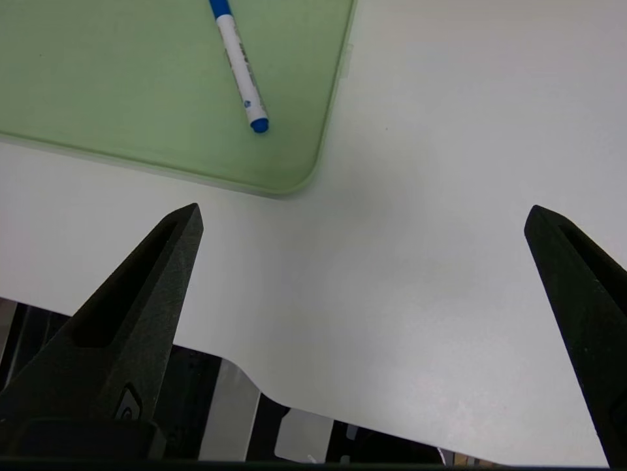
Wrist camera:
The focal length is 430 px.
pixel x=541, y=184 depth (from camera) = 329 mm
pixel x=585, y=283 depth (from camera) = 92 mm
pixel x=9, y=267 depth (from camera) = 397 mm
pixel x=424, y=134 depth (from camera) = 348 mm
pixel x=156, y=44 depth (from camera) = 392 mm
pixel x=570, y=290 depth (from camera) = 98 mm
